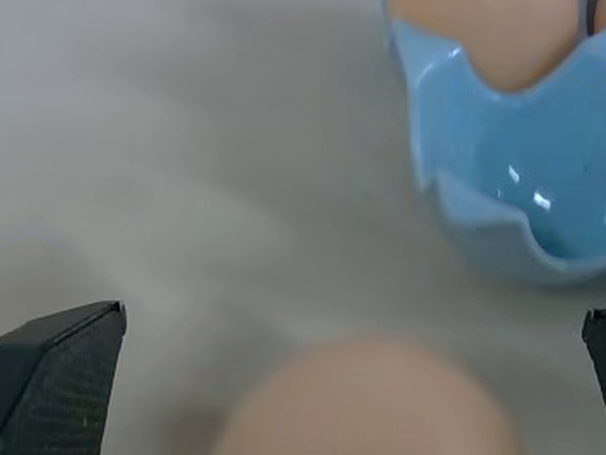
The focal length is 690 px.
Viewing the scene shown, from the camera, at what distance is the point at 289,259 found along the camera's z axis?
14.5 centimetres

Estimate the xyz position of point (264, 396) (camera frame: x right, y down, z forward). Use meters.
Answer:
(-0.005, 0.023, 0.090)

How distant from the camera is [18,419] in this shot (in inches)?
2.53

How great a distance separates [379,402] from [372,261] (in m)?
0.066

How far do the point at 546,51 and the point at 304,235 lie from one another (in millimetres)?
68

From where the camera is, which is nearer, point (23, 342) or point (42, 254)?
point (23, 342)

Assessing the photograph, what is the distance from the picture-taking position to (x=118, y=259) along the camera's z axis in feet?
0.464

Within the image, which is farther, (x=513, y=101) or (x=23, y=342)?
(x=513, y=101)

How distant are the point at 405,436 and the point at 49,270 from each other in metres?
0.087

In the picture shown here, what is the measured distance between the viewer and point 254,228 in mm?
151

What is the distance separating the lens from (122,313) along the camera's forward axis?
98mm

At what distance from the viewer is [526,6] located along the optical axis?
0.505 ft

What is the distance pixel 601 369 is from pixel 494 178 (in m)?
0.056

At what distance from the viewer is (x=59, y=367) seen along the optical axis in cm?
7.5

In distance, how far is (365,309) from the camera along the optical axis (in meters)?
0.136

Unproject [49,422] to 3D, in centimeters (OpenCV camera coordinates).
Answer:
(-2.7, 2.1, 7.1)

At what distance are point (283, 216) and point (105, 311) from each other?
67 millimetres

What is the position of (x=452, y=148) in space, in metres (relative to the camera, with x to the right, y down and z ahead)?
(0.031, -0.016, 0.142)

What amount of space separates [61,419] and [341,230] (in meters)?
0.088

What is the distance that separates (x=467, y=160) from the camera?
141 millimetres

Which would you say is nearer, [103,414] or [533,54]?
[103,414]
